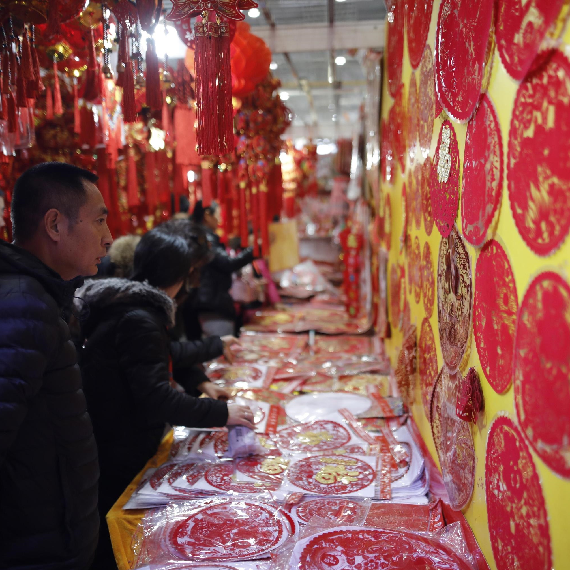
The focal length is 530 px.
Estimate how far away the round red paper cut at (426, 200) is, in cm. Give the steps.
Edge pixels: (425, 159), (429, 235)
Actual size: about 26.0 cm
Size in the image = sqrt((429 - 425)^2 + (235 - 159)^2) = 76 px
Depth = focal length * actual size / size in the image = 530 * 26.0 / 76 = 181.3 cm
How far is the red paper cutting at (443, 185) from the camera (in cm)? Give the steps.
Edge pixels: (446, 119), (445, 237)
Actual size: about 32.6 cm
Size in the image = sqrt((446 - 445)^2 + (237 - 119)^2) = 118 px
Depth = focal length * actual size / size in the image = 530 * 32.6 / 118 = 146.4 cm
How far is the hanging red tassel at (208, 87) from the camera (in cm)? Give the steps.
Edge pixels: (205, 21), (207, 155)
Actual size: about 39.4 cm
Size in the image = sqrt((207 - 205)^2 + (155 - 21)^2) = 134 px
Depth = focal length * actual size / size in the image = 530 * 39.4 / 134 = 155.8 cm
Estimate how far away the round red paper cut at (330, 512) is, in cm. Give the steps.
Edge pixels: (291, 511), (360, 506)
Actual size: about 19.1 cm
Size in the image = sqrt((360 - 291)^2 + (511 - 506)^2) = 69 px
Depth = focal length * actual size / size in the image = 530 * 19.1 / 69 = 146.7 cm
